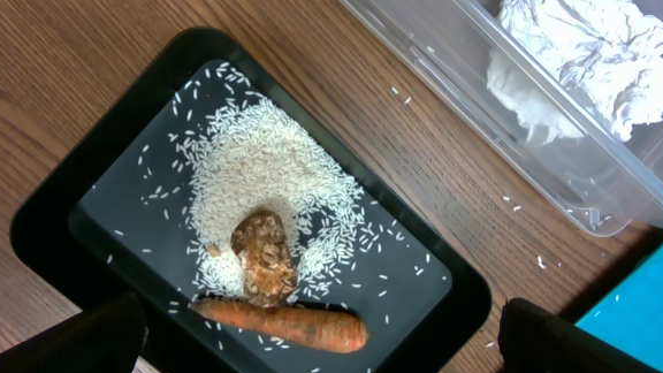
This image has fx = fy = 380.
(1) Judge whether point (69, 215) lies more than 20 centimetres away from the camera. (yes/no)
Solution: yes
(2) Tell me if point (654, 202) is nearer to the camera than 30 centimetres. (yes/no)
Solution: yes
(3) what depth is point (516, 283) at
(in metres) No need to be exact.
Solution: 0.30 metres
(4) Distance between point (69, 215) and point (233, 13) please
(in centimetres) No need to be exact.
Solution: 18 centimetres
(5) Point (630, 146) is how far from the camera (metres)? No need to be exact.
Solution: 0.29 metres
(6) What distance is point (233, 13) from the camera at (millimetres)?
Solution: 259 millimetres
